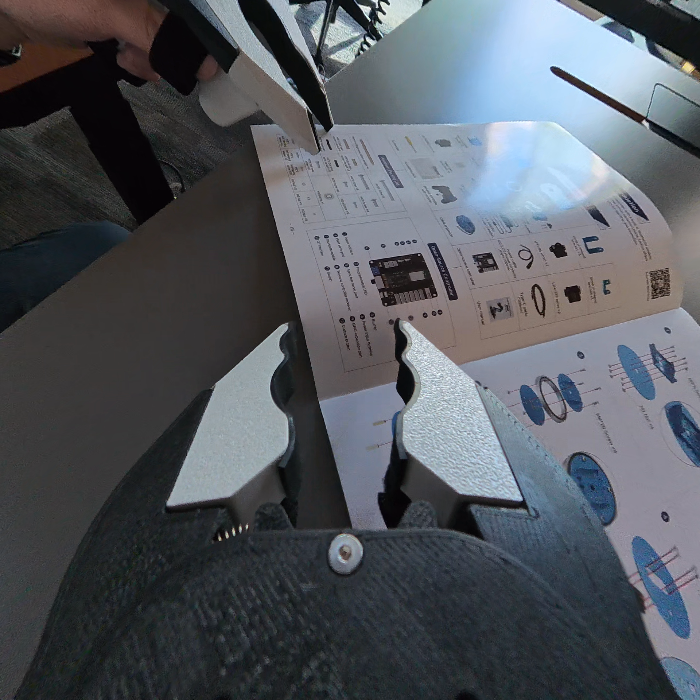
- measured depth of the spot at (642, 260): 21.0 cm
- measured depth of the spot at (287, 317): 16.7 cm
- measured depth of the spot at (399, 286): 17.0 cm
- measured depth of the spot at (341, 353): 15.6 cm
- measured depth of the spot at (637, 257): 20.9 cm
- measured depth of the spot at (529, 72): 31.0 cm
